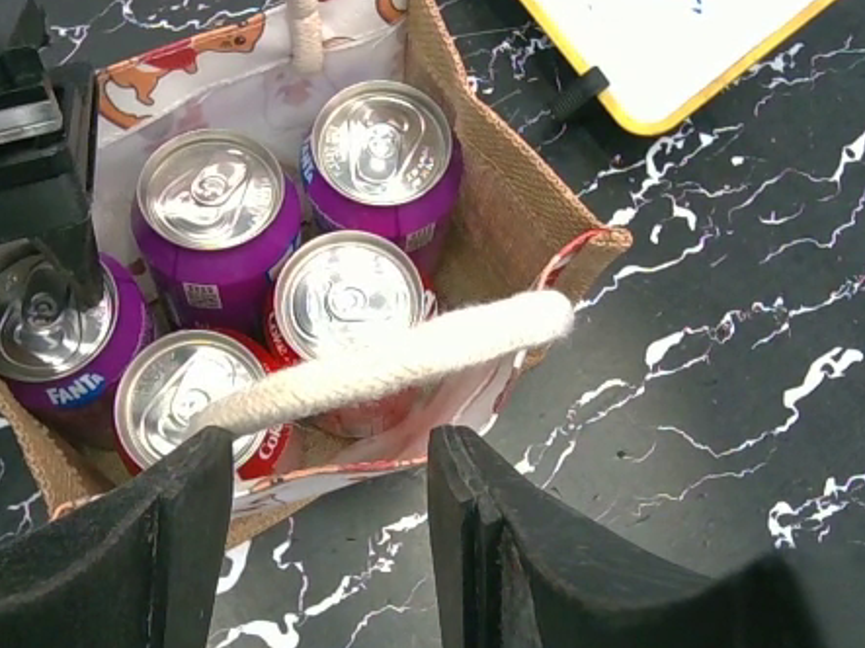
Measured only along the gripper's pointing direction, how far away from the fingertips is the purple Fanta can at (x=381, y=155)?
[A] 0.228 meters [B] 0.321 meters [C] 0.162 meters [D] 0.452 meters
[C]
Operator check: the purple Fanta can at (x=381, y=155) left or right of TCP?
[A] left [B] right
[B]
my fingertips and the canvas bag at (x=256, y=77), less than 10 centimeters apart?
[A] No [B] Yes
[A]
